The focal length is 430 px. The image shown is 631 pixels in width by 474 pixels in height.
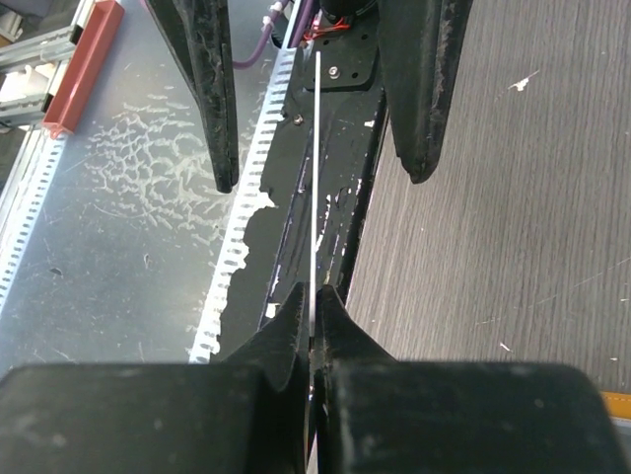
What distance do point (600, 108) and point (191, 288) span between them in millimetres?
356

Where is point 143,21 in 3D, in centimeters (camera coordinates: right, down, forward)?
(-23.9, -30.0, 59.5)

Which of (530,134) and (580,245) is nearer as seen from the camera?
(580,245)

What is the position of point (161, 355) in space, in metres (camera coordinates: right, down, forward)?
(-0.143, 0.109, 0.394)

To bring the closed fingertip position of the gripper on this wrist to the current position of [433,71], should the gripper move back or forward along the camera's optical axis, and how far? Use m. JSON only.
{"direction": "back", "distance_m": 0.045}

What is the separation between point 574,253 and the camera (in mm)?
263

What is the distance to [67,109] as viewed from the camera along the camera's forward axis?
1.910 ft

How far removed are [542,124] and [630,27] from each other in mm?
86

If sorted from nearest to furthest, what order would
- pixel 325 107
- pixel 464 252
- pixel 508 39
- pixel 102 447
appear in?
pixel 102 447 → pixel 464 252 → pixel 508 39 → pixel 325 107

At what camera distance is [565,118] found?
0.953ft

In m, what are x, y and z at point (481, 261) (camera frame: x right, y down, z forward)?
(0.113, 0.017, 0.288)

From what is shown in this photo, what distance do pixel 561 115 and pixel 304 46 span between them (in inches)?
9.86

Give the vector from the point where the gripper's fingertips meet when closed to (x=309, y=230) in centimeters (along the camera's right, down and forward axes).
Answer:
(-0.4, -2.5, 21.2)

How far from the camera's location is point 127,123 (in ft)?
1.758

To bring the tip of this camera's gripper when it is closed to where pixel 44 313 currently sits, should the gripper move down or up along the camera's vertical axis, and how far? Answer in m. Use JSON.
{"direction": "down", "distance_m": 0.070}

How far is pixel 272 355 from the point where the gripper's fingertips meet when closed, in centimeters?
6.6

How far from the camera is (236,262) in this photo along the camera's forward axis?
38.6cm

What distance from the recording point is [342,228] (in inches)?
13.66

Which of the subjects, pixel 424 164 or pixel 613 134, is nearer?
pixel 424 164

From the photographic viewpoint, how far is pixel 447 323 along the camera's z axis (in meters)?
0.287

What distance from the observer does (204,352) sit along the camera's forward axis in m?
0.371

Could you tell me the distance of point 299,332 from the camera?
0.099 meters

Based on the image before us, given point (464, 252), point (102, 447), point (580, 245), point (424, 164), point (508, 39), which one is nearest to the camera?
point (102, 447)

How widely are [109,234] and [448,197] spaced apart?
37.5 cm

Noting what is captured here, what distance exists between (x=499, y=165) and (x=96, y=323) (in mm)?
418

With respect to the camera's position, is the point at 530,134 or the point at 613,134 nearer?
the point at 613,134

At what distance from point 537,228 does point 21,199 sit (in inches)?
26.01
